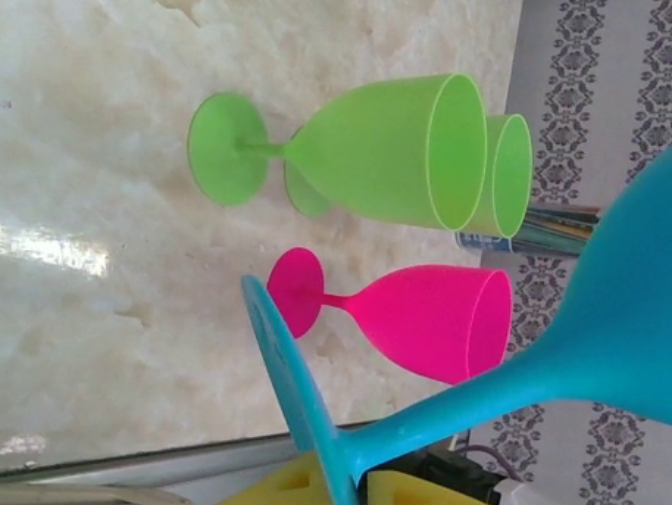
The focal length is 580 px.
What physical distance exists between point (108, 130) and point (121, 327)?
11.1cm

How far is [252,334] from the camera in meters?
0.433

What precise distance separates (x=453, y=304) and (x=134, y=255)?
7.65 inches

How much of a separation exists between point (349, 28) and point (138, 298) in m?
0.296

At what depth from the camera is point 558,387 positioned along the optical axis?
0.110 m

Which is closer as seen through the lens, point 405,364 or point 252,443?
point 405,364

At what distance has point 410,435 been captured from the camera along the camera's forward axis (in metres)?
0.106

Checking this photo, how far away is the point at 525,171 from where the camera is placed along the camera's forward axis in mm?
418

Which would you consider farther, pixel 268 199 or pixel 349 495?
pixel 268 199

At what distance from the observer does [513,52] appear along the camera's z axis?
855mm

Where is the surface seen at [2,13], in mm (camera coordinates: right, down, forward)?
(-151, -108, 272)

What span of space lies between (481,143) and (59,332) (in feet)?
0.842

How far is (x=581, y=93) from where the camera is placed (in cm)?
86.5

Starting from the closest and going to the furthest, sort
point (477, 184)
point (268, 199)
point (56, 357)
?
point (56, 357) < point (477, 184) < point (268, 199)

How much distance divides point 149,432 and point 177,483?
4.8 cm

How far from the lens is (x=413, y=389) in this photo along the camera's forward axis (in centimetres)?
67.9

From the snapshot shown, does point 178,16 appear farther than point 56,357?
Yes

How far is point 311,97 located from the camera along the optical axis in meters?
0.467

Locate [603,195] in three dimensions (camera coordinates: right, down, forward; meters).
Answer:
(0.386, -0.082, 0.820)

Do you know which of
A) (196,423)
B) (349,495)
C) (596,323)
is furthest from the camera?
(196,423)

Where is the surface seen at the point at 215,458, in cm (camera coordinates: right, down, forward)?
(-8.6, 14.7, 41.0)

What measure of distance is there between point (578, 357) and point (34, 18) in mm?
290

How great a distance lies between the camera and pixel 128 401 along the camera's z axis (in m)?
0.346
